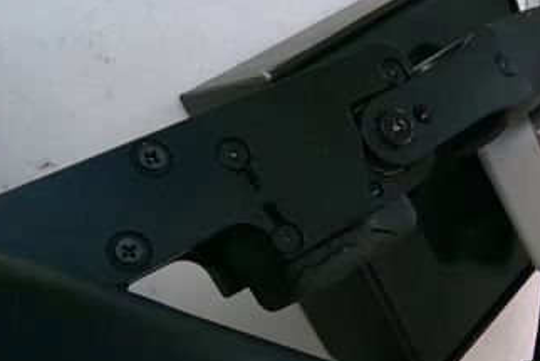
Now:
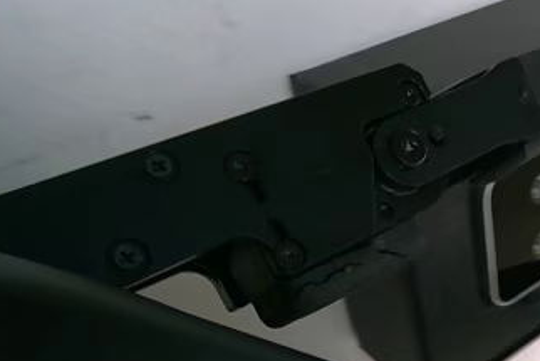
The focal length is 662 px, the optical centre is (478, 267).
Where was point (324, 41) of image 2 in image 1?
[206, 62]
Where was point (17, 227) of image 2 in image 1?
on the gripper
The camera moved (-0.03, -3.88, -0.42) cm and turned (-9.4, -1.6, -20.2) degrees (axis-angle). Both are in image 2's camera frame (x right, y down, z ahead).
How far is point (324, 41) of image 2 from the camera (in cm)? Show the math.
Same point in image 1: (206, 62)
Lens distortion: small
With the camera's turn undone = (206, 62) rotated by (9.4, 1.6, 20.2) degrees = (319, -146)
Parallax in y = -146 - 41 = -187 px
Pixels from centre = -146 - 267 = -413 px
Depth = (focal length · move down - pixels from centre · move ahead) / parallax = (662 · (-3.88) - (-413) · (-0.42)) / (-187) = (-2568.56 - 173.46) / (-187) = -2742.02 / (-187) = 14.7 cm
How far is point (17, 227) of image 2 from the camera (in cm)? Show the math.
Same point in image 1: it moves with the camera, so can't triangulate
Depth by eye ≈ 6.5 cm
